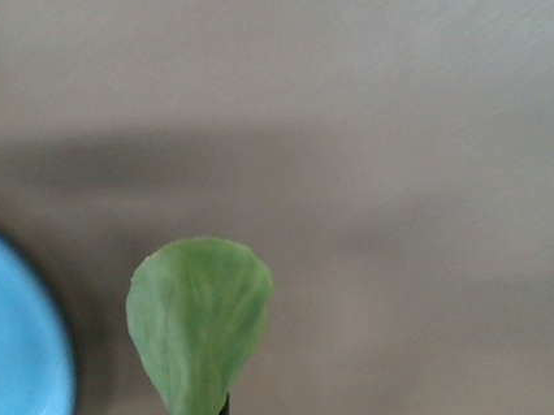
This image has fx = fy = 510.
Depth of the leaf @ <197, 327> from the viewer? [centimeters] ~13.2 centimeters
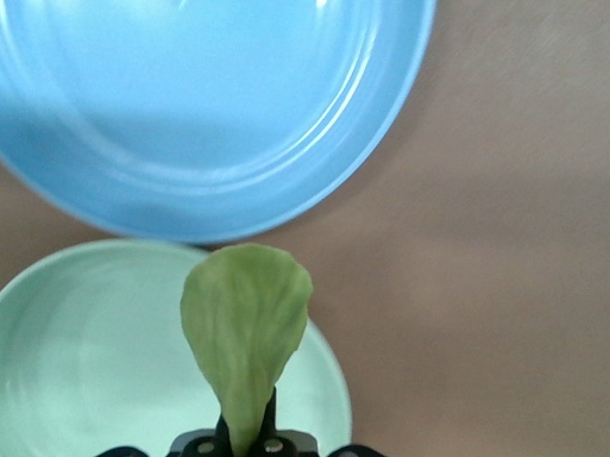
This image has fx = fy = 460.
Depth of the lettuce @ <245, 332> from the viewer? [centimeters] ~13.6 centimeters
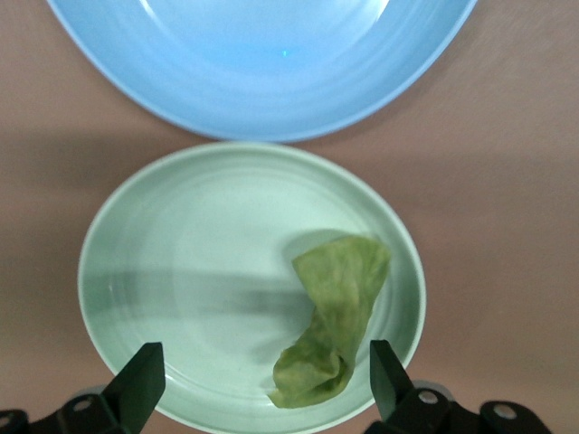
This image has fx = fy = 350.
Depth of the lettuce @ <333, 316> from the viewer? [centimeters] ~19.7 centimeters
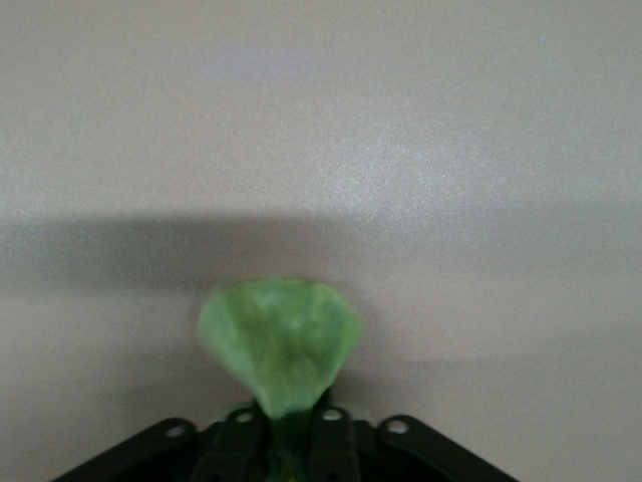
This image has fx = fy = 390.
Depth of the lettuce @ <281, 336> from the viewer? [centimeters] ~13.1 centimeters
